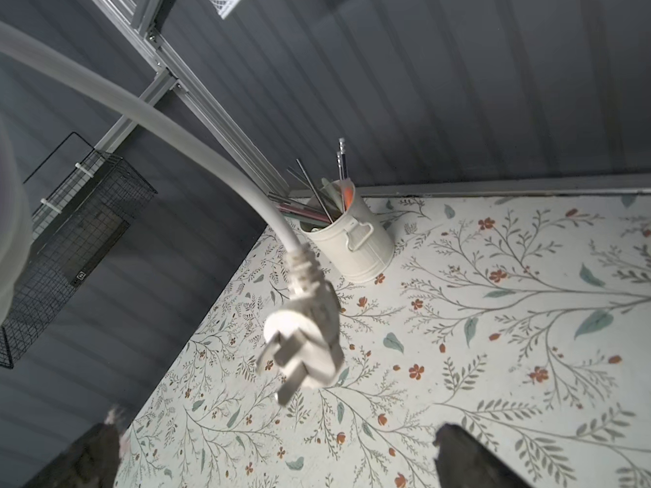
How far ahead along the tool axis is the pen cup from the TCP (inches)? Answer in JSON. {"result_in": 13.2}
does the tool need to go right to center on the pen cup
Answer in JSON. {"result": true}
